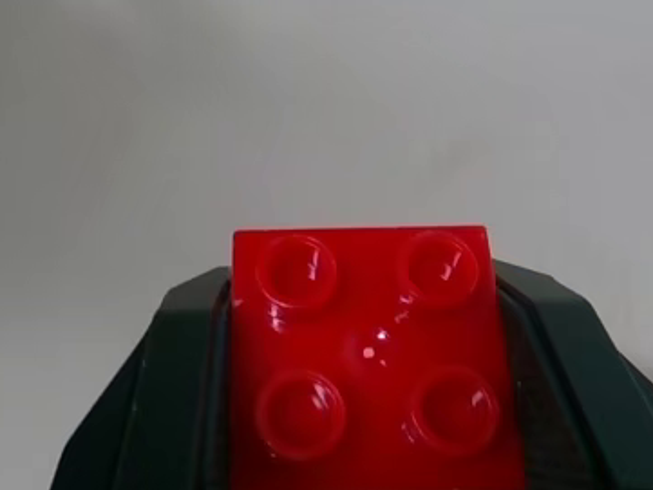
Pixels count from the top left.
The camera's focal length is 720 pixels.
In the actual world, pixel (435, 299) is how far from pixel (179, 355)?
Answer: 28 millimeters
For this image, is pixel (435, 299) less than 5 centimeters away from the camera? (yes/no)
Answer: no
